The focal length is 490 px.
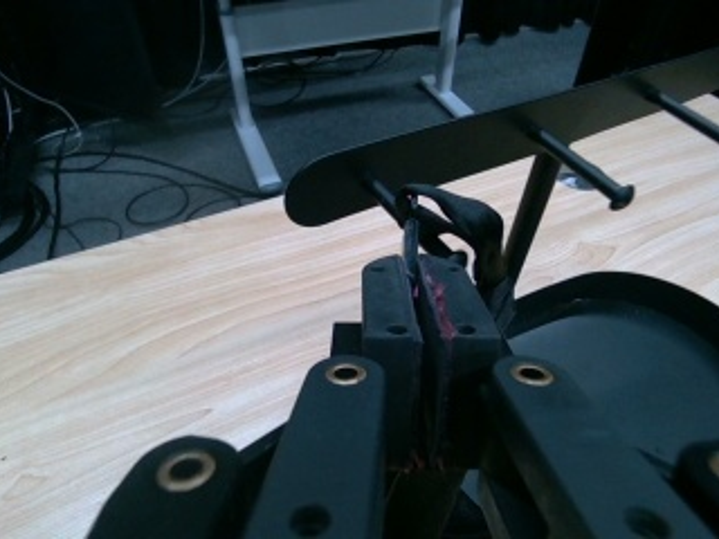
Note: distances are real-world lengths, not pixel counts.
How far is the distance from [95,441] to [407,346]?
0.895 ft

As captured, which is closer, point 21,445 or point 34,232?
point 21,445

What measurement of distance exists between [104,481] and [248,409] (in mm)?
84

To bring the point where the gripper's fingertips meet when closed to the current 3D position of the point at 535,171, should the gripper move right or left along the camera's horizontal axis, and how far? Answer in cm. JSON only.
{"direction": "right", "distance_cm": 6.6}

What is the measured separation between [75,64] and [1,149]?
1.062ft

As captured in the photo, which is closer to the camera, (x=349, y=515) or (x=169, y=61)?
(x=349, y=515)

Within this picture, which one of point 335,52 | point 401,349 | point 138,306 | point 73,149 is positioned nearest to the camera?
point 401,349

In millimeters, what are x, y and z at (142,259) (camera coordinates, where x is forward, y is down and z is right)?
(378, -8, -168)

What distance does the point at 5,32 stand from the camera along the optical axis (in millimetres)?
1402

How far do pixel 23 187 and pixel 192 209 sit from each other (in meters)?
0.465

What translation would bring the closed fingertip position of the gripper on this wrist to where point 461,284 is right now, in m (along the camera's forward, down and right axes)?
(-0.016, -0.005, 0.010)

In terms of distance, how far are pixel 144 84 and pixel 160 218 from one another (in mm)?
381

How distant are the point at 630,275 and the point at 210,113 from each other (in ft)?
5.339

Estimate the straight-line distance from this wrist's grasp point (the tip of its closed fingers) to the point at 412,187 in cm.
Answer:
4.1

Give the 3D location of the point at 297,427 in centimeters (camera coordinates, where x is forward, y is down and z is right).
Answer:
(6.1, 2.0, -0.8)

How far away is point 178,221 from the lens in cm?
132.4

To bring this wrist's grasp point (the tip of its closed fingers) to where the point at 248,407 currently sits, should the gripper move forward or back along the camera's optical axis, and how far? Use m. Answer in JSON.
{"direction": "forward", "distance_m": 0.183}

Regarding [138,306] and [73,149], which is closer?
[138,306]

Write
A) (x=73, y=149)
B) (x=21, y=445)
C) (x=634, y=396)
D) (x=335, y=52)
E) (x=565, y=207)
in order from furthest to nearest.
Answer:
(x=335, y=52)
(x=73, y=149)
(x=565, y=207)
(x=634, y=396)
(x=21, y=445)

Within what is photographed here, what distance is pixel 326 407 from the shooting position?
0.212ft

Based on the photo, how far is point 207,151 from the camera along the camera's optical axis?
1544 millimetres

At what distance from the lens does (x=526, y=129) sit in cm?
16.5

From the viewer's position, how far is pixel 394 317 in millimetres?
86

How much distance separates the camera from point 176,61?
1.702 m

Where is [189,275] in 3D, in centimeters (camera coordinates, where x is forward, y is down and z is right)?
(36.8, 0.4, -12.8)

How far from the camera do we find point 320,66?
196.1cm

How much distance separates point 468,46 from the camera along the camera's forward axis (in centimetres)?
211.0
